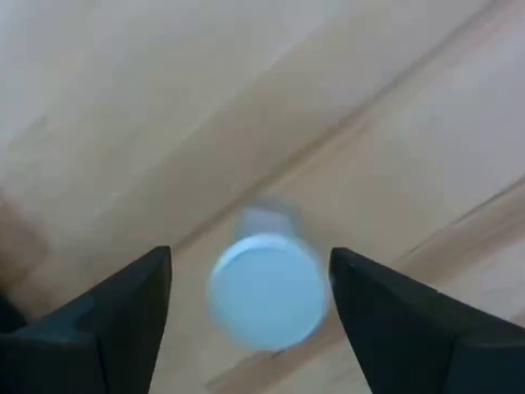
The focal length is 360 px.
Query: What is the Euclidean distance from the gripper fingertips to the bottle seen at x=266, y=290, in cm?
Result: about 2.3 cm
